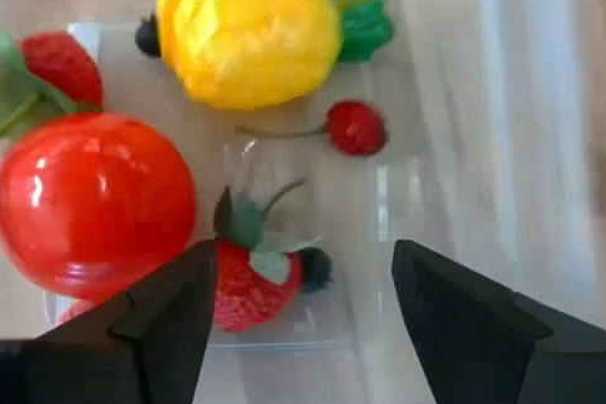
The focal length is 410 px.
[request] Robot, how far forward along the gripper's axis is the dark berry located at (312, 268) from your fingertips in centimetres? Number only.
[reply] 3
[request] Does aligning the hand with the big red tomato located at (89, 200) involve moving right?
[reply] no
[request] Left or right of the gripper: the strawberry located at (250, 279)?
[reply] left
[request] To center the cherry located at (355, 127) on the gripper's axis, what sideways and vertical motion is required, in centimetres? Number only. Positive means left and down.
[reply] (-2, -3)
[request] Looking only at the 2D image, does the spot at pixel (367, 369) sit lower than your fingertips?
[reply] yes
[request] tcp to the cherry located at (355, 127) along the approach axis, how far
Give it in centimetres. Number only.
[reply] 5
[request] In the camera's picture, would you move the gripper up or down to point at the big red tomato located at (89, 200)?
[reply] up
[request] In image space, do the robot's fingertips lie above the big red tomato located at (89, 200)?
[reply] no
